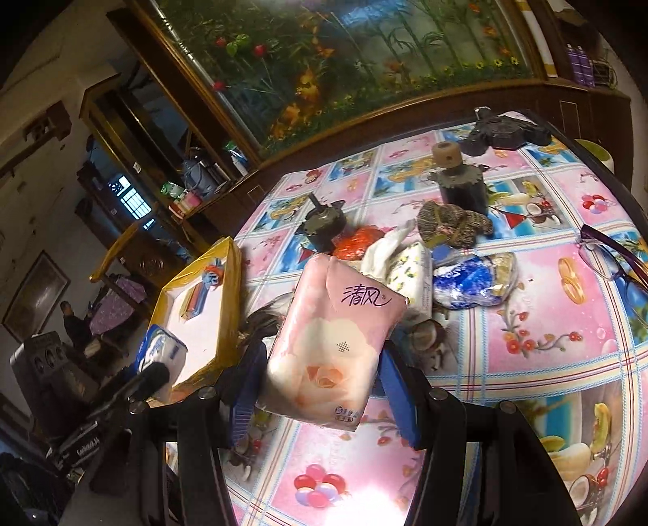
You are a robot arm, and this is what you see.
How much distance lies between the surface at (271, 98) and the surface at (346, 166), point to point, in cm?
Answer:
105.6 centimeters
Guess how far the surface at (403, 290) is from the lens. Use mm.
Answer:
197 millimeters
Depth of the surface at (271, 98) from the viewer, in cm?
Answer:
117.9 centimeters
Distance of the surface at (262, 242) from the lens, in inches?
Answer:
20.7 inches
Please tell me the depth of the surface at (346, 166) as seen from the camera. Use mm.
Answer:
590 millimeters
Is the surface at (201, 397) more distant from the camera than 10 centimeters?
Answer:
No
